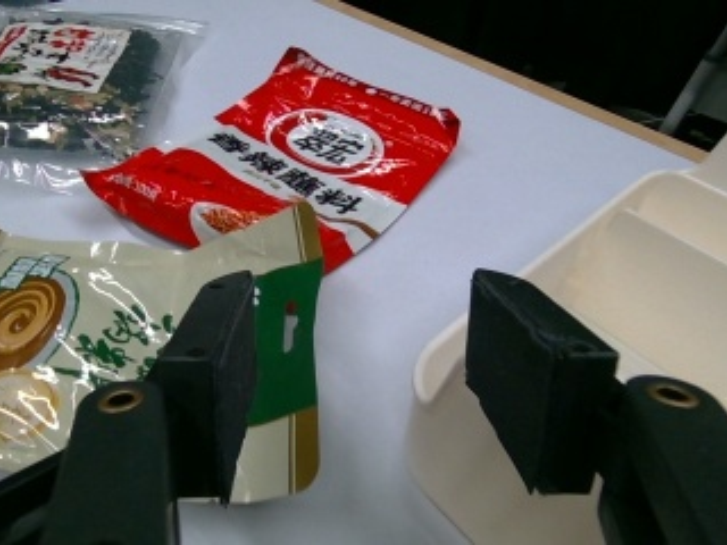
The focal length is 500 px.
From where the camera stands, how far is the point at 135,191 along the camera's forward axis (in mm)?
255

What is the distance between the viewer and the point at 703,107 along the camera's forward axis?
1.490 metres

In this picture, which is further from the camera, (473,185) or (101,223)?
(473,185)

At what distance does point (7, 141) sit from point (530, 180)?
1.101ft

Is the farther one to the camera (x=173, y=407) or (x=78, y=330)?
(x=78, y=330)

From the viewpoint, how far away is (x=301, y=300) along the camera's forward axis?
0.644 ft

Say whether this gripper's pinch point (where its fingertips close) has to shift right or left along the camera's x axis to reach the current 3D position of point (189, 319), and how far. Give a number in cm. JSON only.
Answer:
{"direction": "left", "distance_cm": 2.7}

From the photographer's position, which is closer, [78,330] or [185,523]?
[185,523]

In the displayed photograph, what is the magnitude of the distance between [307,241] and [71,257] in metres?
0.119

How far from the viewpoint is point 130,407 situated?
61mm

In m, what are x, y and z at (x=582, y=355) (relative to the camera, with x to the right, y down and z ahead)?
(0.030, 0.011, 0.071)

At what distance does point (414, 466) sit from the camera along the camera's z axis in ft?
0.566

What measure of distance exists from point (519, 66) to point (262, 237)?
6.803 ft

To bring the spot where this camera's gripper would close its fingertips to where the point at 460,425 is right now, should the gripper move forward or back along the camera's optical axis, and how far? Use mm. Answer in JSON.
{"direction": "forward", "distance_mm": 28}

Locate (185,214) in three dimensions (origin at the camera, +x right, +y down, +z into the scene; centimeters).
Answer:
(-9.2, -3.0, 24.7)

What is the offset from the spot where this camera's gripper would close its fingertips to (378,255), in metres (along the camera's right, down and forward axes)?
(0.009, -0.016, 0.162)

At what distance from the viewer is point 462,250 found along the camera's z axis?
11.31 inches

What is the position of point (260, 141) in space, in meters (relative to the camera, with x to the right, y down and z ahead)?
(-0.072, -0.090, 0.336)

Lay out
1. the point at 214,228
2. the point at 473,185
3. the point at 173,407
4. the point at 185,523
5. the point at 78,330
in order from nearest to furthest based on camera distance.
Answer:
the point at 173,407
the point at 185,523
the point at 78,330
the point at 214,228
the point at 473,185

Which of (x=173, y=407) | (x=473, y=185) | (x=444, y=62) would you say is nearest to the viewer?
(x=173, y=407)

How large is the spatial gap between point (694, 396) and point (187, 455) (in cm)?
6.9

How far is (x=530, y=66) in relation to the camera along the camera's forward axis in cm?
210.9

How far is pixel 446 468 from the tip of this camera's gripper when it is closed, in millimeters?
75

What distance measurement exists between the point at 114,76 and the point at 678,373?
1.269 ft

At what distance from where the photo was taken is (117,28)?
407 millimetres

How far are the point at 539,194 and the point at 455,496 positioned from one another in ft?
0.771

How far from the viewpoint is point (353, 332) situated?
0.235 metres
